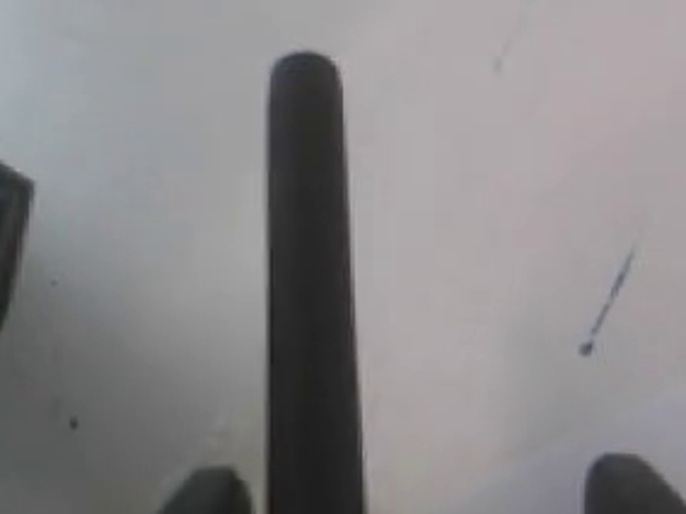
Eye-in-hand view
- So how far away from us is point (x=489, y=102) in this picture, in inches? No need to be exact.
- 7 in
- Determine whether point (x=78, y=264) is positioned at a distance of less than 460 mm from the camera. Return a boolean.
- true
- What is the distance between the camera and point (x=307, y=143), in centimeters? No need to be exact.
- 13 cm
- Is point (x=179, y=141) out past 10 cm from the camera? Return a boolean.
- true
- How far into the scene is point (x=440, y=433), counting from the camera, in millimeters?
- 151 mm
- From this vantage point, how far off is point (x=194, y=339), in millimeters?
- 171 mm
